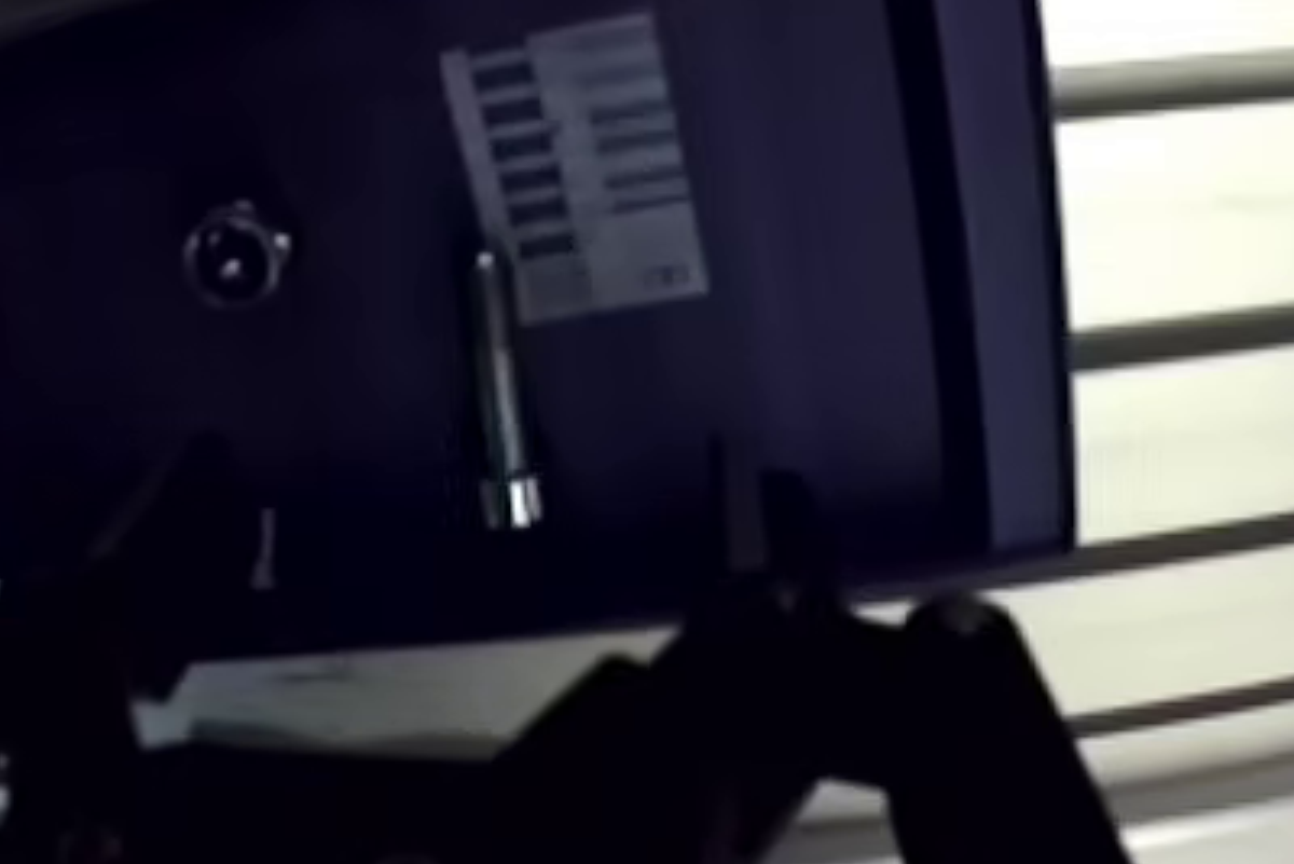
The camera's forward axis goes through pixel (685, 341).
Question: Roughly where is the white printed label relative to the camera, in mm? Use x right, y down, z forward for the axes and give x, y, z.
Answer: -21, -39, 198

